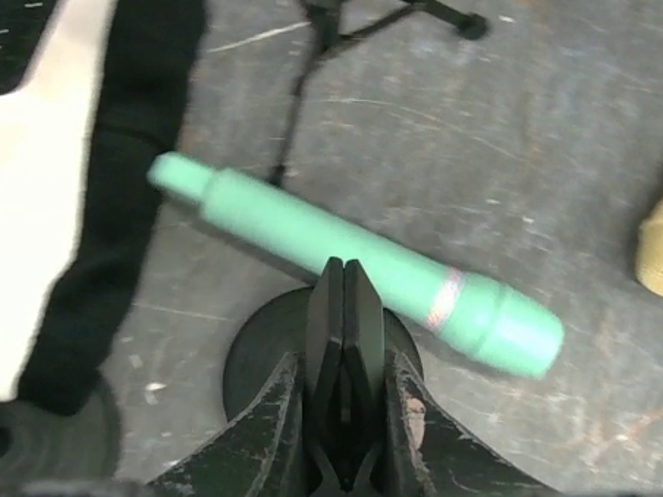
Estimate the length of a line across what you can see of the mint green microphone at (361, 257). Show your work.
True size ~ 23.6 cm
Endpoints: (160, 157), (556, 355)
Size in pixels = sqrt((556 - 160)**2 + (355 - 157)**2) = 443 px
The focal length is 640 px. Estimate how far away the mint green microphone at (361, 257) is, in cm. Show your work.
Depth = focal length * true size / size in pixels = 640 * 23.6 / 443 = 34.1 cm
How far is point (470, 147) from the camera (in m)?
0.386
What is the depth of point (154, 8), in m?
0.348
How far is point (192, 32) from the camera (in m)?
0.364
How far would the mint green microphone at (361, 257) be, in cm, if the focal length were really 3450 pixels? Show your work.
Depth = focal length * true size / size in pixels = 3450 * 23.6 / 443 = 183.8 cm
